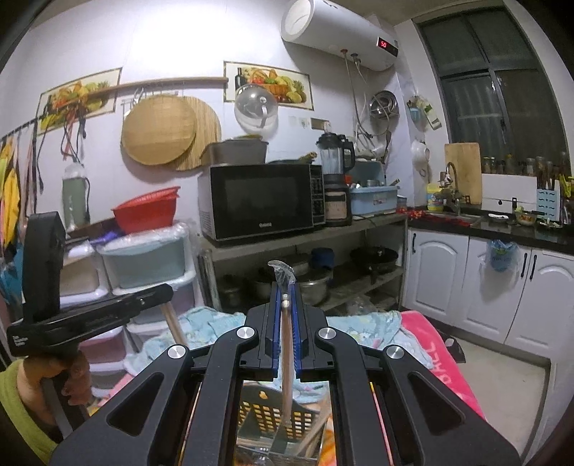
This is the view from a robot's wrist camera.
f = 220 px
The image puts point (179, 89) at a depth of 864 millimetres.
From the viewpoint of this photo, point (450, 107) is 1257 millimetres away.
Of point (135, 243) and point (446, 293), the one nearer the lens is point (135, 243).
